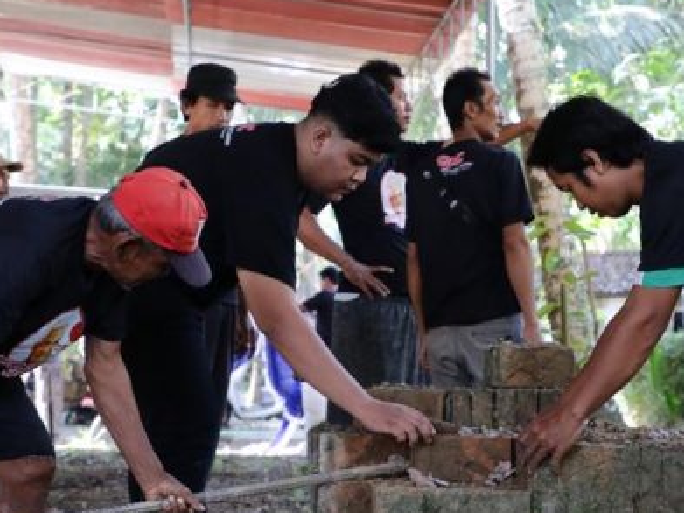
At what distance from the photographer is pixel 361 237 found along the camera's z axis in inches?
253

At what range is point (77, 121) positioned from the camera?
33.4 m

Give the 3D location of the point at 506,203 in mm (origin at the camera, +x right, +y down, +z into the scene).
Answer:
(710, -227, 5848)

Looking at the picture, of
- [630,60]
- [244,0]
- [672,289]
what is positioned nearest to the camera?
[672,289]

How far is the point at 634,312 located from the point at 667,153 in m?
0.43

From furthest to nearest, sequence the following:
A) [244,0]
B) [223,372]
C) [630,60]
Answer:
[630,60] → [244,0] → [223,372]

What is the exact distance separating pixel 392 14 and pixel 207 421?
7.38 metres

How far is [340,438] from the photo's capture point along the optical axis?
162 inches

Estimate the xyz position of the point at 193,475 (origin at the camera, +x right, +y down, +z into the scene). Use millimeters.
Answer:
(-528, 778, 4867)

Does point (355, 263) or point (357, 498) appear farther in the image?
point (355, 263)

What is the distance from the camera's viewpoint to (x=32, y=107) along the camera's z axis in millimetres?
28867

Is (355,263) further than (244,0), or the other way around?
(244,0)

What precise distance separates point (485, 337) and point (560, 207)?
412 centimetres

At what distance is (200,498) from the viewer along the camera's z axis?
148 inches

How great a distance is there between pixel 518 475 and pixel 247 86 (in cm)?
1235

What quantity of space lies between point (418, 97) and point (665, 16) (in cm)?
1763

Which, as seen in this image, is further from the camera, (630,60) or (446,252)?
(630,60)

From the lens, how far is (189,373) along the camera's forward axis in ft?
15.9

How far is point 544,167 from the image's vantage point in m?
3.73

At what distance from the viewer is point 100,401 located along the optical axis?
3.97 metres

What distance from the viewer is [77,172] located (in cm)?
3162

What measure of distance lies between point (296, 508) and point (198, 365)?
301 centimetres

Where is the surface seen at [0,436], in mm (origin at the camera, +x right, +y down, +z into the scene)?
(-962, 508, 3880)
